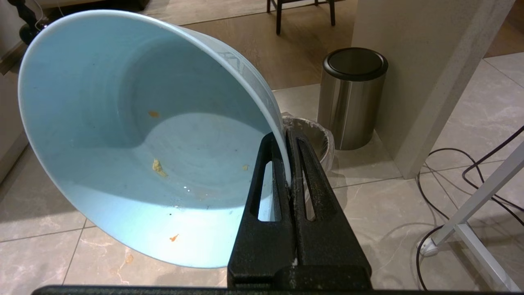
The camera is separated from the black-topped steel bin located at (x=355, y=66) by 84.0 centimeters.
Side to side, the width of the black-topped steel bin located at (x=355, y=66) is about 19.7 centimeters.
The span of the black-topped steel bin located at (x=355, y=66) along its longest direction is 36.3 centimeters.
